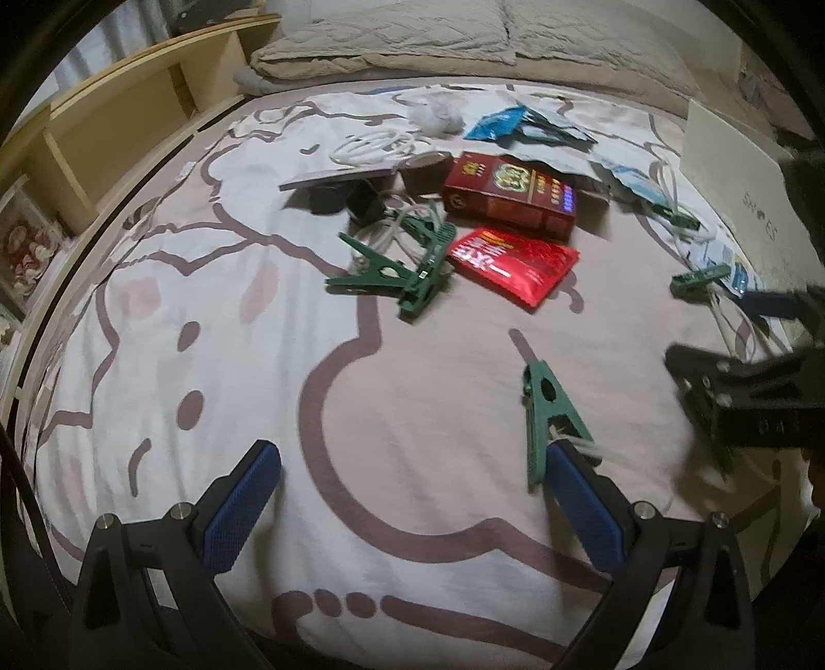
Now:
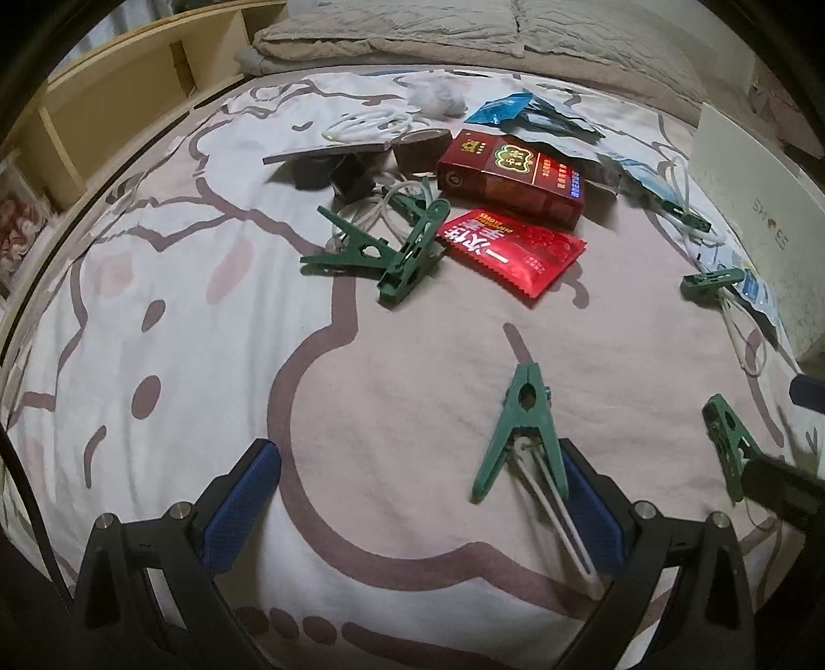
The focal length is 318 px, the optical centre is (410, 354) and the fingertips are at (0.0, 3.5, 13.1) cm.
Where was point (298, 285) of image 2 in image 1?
[325, 303]
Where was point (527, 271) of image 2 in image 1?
[527, 283]
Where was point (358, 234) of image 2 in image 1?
[376, 257]
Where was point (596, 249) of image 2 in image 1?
[590, 257]
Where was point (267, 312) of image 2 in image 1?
[297, 328]
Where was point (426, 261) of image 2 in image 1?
[438, 279]
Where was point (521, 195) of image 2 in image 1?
[519, 213]
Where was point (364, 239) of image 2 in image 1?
[382, 261]
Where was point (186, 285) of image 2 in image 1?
[218, 307]
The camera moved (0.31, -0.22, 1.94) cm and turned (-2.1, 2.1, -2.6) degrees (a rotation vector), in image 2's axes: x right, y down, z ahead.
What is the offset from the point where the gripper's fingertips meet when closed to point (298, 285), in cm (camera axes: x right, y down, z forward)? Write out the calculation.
Match in image 1: (325, 303)
Lens distortion: too large to triangulate
Depth by eye ≈ 14.6 cm
Right of the camera ≈ -5.4 cm
Down from the camera ≈ -3.4 cm
From the fingertips = (right, down, depth) - fingertips = (-5.4, -3.4, 14.6) - (0.0, 3.5, 13.1) = (-5.4, -6.9, 1.5) cm
Would the fingertips close on that exact spot? no
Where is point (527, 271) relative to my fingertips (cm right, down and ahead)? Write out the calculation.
Match in image 1: (527, 283)
Lens distortion: small
Without the rotation = (527, 283) rotated by (2.1, -2.1, 2.6) degrees = (518, 277)
Parallax in x = 518 - 527 = -9 px, too small to triangulate
Depth by eye ≈ 13.7 cm
Right of the camera ≈ 5.5 cm
Down from the camera ≈ -3.9 cm
From the fingertips = (right, down, depth) - fingertips = (5.5, -3.9, 13.7) - (0.0, 3.5, 13.1) = (5.5, -7.4, 0.6) cm
Would the fingertips close on that exact spot? no
